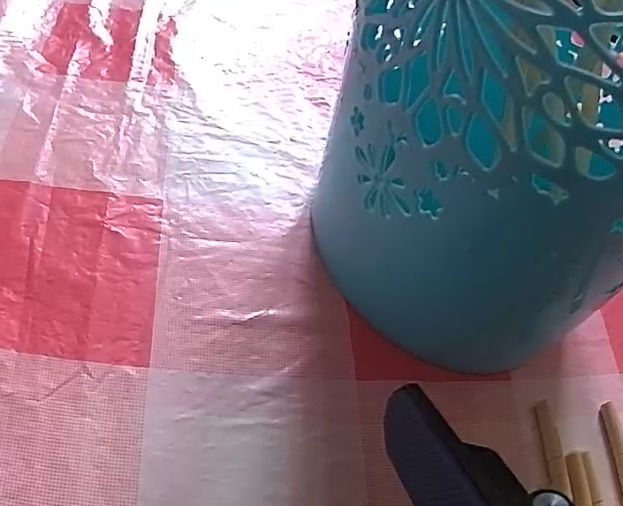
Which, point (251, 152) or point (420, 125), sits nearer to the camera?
point (420, 125)

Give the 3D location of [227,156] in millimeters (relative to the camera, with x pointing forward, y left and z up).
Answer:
(180, 28, 32)

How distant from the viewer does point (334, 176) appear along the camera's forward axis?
0.150 meters

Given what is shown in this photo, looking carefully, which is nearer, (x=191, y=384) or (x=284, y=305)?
(x=191, y=384)

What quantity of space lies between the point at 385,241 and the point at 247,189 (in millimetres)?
58

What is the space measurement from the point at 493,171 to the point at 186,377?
8.5 centimetres

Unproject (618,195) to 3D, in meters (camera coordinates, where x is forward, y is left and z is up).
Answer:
(0.092, -0.060, 0.010)

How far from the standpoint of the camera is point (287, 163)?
187 millimetres

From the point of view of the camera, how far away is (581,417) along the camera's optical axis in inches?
6.30

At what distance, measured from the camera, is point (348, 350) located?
149 millimetres

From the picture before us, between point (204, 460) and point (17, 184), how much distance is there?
0.098m

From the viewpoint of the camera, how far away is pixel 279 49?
9.02 inches

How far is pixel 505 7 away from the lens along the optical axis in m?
0.081

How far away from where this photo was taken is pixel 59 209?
145mm

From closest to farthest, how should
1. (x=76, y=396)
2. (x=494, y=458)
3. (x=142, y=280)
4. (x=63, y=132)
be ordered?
(x=494, y=458) → (x=76, y=396) → (x=142, y=280) → (x=63, y=132)

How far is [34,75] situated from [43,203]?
0.209 ft

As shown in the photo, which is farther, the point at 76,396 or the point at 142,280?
the point at 142,280

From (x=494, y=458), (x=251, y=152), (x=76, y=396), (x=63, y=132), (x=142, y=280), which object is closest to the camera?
(x=494, y=458)

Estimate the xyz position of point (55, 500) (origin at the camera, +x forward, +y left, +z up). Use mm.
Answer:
(101, 53, -55)

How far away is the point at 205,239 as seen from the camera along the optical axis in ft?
0.513

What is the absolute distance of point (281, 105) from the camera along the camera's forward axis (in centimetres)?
20.5

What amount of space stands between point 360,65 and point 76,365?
10.0cm

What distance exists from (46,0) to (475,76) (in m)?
0.201
